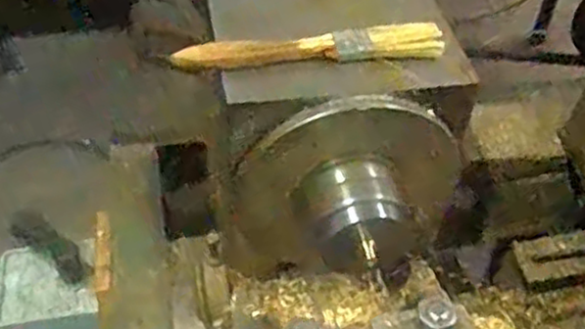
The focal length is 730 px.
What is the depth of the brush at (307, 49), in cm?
43.9
